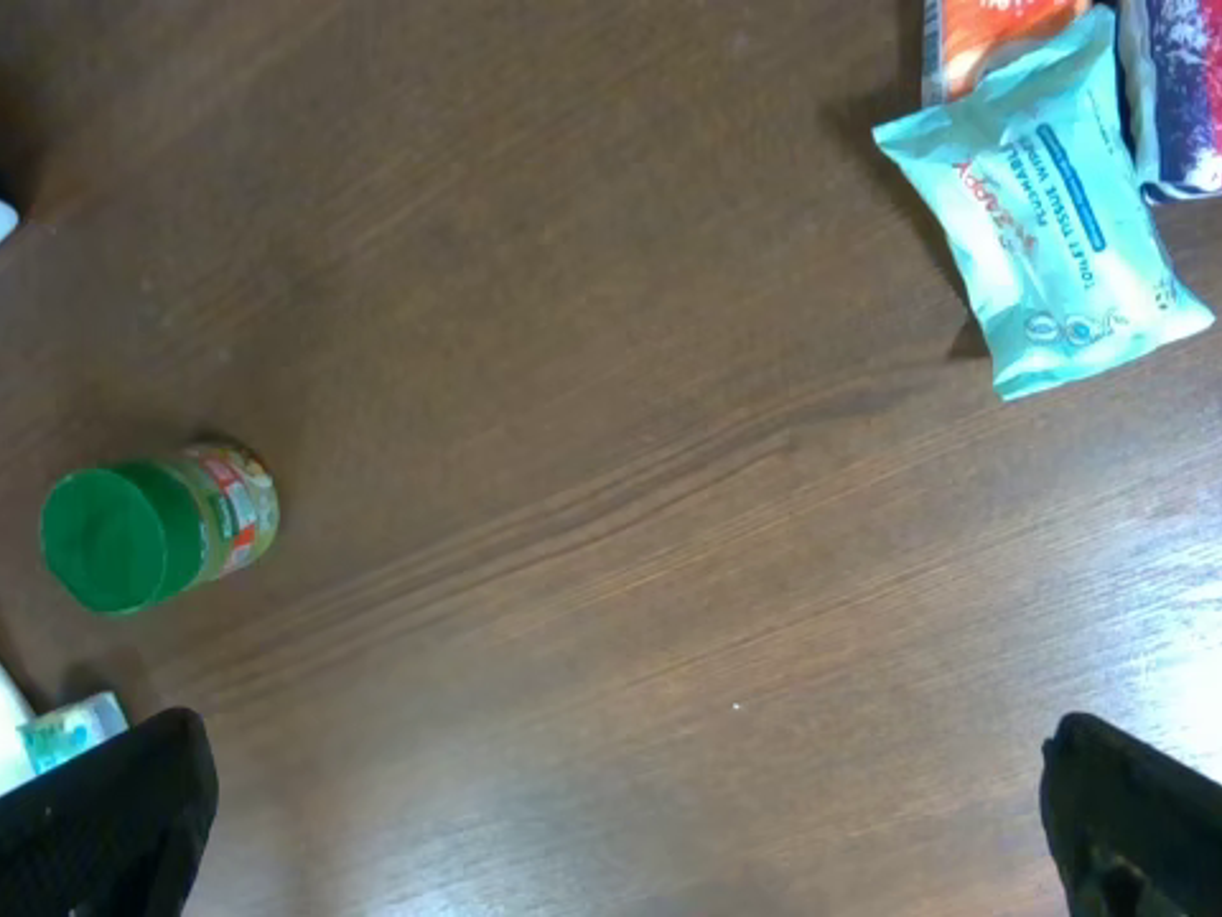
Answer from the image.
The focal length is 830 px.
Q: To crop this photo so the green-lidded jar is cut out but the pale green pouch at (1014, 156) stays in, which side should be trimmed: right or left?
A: left
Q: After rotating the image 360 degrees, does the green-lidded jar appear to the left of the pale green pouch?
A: yes
